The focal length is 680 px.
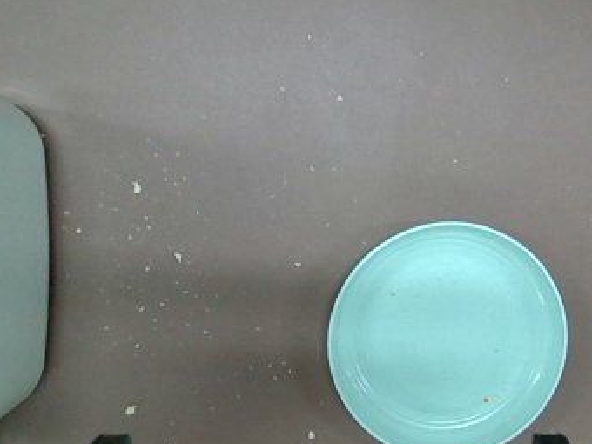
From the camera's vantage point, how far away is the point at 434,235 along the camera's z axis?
55.0 cm

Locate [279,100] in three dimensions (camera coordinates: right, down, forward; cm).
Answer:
(-1.2, -10.0, 55.7)

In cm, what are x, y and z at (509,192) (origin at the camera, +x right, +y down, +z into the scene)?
(18.1, -2.5, 55.4)

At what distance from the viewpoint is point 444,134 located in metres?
0.55

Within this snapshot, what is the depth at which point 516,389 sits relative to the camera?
1.843 ft

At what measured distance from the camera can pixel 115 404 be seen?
1.921 feet

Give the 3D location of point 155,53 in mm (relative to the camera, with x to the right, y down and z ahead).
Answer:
(-112, -137, 558)

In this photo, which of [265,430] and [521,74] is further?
[265,430]

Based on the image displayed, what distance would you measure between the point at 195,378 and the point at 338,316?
0.432ft

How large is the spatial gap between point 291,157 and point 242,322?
5.65 inches

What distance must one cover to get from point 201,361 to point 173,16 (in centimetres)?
28.4

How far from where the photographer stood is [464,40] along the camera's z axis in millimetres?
545

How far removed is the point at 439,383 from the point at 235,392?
171 millimetres

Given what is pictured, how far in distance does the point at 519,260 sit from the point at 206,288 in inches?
10.26

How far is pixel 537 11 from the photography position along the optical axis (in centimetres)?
53.9

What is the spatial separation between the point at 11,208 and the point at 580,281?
0.45m

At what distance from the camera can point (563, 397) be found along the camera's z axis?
0.57 meters

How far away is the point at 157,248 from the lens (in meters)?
0.57

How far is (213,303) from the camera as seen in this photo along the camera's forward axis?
57.4cm
